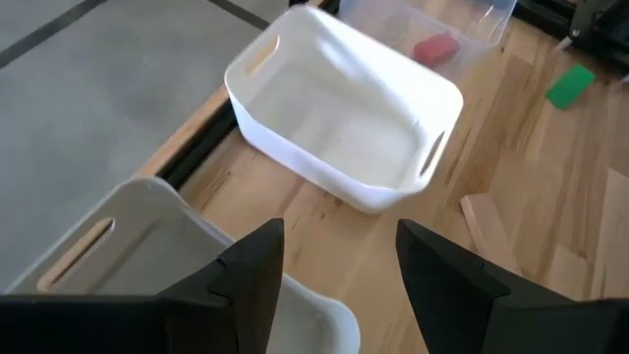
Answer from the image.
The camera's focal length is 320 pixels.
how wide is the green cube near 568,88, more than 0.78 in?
yes
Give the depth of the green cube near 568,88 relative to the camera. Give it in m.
0.428 m
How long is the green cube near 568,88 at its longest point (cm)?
6.6 cm
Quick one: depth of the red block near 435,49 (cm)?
37.7 cm
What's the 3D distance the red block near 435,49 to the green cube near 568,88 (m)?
0.210 m
